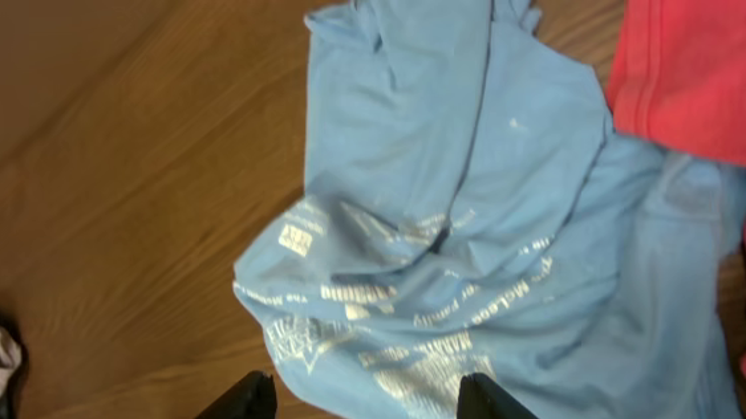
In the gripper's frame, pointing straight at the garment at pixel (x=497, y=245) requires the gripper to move down.
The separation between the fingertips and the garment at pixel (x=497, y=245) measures 24.2 cm.
